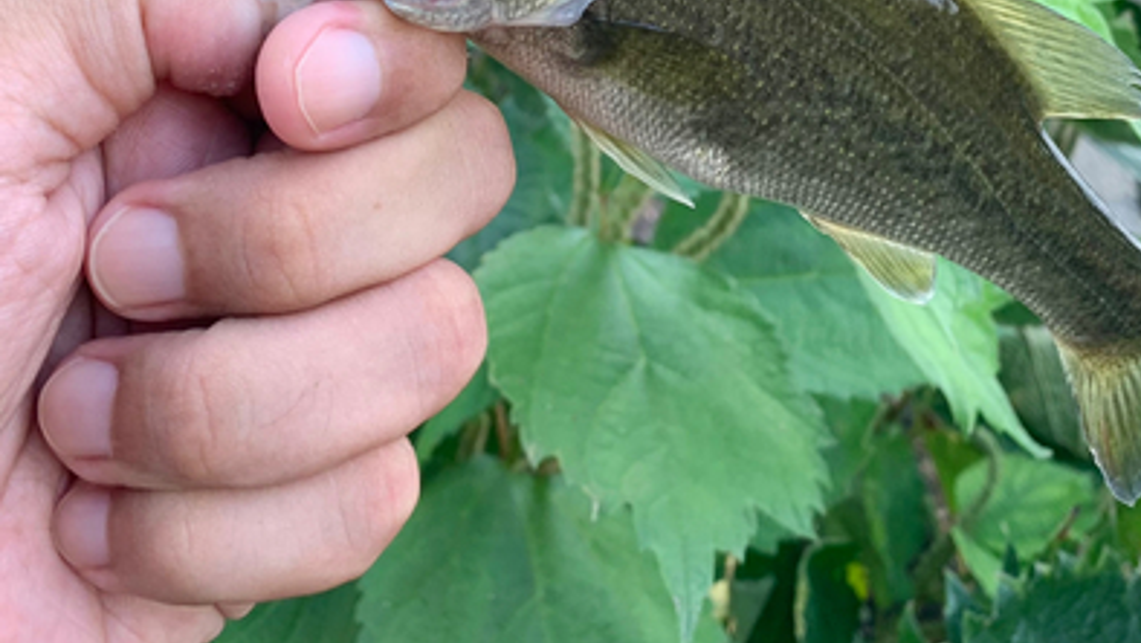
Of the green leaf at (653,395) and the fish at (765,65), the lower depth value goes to the fish.
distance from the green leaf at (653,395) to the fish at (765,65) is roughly 7.0cm
